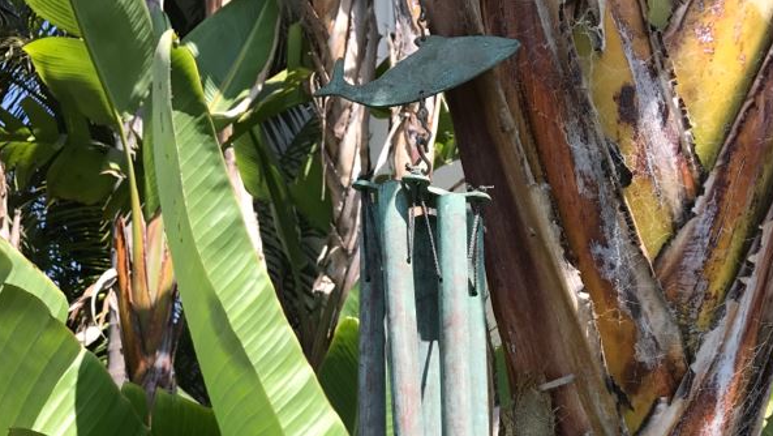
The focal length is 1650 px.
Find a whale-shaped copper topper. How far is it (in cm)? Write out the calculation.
Pixel: (425, 72)
Opposite edges: (318, 95), (516, 43)
Size in the image = sqrt((516 - 318)**2 + (95 - 43)**2) = 205 px
Real size ~ 16.6 cm
Depth = focal length * real size / size in the image = 1650 * 16.6 / 205 = 133.6 cm
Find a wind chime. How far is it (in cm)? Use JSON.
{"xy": [428, 413], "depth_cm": 126.7}
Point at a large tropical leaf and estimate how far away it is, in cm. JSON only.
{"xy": [254, 367], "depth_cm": 170.2}
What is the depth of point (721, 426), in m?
1.449
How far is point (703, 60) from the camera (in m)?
1.424
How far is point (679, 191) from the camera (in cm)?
143.0
